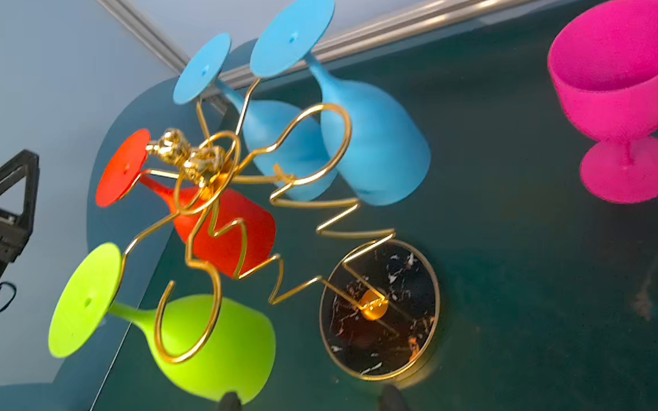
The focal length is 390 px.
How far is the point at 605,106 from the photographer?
292 millimetres

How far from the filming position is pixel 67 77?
2.375 ft

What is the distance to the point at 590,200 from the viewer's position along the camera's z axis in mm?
414

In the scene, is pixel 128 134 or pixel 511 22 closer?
pixel 511 22

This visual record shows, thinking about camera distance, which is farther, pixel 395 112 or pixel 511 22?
pixel 511 22

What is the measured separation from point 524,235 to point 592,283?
7.4 centimetres

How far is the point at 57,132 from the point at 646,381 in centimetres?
90.9

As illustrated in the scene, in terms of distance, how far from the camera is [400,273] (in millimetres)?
473

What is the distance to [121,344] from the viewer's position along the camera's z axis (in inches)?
29.91

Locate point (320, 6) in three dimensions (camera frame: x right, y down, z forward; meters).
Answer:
(-0.006, -0.132, 0.267)

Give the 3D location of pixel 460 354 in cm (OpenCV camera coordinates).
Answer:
(13.3, 14.2, 41.6)

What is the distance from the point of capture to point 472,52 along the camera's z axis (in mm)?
594

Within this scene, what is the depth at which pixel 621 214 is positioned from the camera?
394 millimetres

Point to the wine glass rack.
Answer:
(201,164)

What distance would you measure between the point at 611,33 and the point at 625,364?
252 millimetres

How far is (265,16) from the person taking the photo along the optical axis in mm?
708

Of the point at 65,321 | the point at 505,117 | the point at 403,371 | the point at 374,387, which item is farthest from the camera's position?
the point at 505,117

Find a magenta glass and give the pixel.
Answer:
(620,82)

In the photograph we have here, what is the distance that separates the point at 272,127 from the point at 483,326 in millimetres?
287
